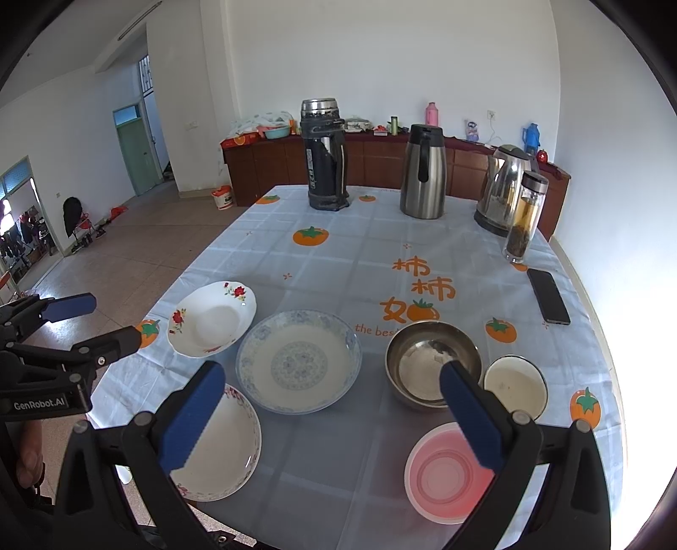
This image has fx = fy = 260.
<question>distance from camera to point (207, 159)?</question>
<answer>Along the camera's viewing axis, point (207, 159) is 3.03 meters out.</answer>
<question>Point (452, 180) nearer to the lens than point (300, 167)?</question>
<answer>yes</answer>
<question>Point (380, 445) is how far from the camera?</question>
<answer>As far as I can tell, point (380, 445) is 0.27 meters from the camera.</answer>
